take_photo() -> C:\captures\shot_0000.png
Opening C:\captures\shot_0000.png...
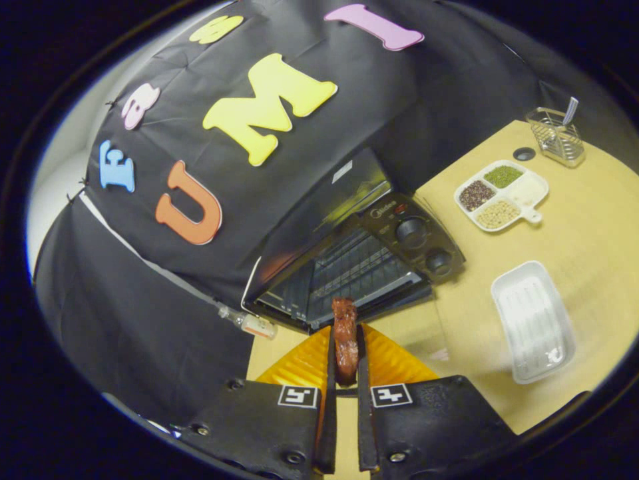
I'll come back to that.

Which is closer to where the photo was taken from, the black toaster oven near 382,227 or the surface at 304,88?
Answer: The black toaster oven near 382,227
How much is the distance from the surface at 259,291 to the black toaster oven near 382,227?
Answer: 0.223 meters
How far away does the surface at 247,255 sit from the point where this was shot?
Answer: 0.778 meters
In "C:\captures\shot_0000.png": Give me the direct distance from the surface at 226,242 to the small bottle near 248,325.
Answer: 0.360 meters
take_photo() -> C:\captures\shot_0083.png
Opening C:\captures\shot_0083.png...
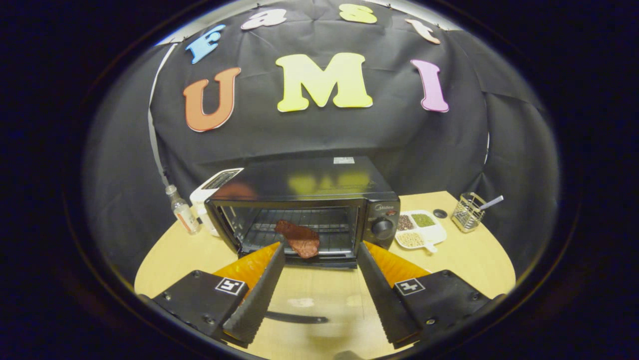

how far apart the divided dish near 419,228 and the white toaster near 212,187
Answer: 0.573 meters
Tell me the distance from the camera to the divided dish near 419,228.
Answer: 0.366 meters
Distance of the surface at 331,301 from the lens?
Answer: 0.230 meters
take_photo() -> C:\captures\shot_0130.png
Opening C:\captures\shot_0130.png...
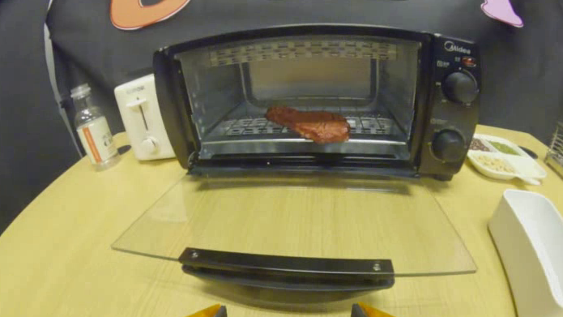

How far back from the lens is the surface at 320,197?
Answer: 0.277 meters
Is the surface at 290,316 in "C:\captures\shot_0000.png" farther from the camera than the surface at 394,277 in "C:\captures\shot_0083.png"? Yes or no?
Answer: Yes
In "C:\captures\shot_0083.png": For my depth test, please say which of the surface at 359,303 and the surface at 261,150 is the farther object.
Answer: The surface at 261,150
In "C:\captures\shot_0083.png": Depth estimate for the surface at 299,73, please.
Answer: 0.463 meters
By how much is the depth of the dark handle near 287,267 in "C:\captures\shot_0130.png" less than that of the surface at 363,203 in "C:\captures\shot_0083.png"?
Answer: 0.087 meters
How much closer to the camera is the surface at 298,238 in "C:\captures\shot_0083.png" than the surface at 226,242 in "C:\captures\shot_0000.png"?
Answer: 0.445 meters
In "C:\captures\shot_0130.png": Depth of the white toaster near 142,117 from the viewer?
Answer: 0.372 meters
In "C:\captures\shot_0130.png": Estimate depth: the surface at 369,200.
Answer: 0.265 meters
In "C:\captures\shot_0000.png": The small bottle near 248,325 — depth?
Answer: 0.553 meters
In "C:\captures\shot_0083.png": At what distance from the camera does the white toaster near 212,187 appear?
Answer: 0.375 meters
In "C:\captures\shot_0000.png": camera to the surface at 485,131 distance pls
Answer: 0.426 meters
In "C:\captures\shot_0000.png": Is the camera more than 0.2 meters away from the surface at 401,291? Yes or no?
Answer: Yes
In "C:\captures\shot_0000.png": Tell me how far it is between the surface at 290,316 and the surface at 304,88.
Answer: 0.638 meters
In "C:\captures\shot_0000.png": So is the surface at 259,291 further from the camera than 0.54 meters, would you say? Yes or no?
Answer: No
